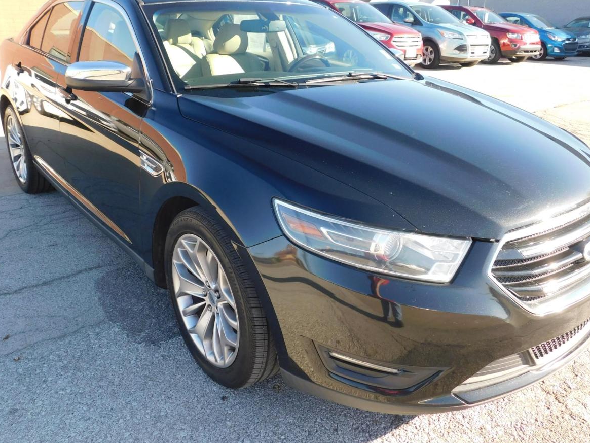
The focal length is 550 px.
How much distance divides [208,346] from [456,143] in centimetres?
139

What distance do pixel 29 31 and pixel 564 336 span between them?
14.7 feet

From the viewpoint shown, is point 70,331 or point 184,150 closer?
point 184,150

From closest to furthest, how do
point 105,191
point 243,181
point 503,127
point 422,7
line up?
point 243,181 < point 503,127 < point 105,191 < point 422,7

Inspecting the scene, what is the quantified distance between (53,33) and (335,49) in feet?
6.86

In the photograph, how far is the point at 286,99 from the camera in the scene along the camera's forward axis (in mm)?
2603

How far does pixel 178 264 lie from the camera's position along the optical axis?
2.54m

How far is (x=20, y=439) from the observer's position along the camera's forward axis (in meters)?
2.15

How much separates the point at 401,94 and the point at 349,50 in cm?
79

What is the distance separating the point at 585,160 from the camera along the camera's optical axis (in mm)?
2415

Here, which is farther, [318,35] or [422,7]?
[422,7]

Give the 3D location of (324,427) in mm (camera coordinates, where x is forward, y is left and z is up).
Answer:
(2227, -121, -834)

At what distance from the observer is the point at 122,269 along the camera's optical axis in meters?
3.49

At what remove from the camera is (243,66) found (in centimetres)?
301

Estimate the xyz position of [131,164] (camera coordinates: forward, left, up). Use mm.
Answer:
(2716, 809, 281)

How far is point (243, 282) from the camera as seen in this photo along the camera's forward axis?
2049 millimetres

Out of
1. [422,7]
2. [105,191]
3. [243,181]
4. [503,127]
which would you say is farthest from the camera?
[422,7]

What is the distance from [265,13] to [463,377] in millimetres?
2484

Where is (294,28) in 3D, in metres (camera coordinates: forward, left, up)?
(3.47, 0.00, 1.23)

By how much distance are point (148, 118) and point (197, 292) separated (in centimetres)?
85

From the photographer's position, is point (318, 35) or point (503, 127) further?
point (318, 35)

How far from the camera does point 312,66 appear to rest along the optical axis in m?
3.23

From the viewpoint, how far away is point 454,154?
2.16m
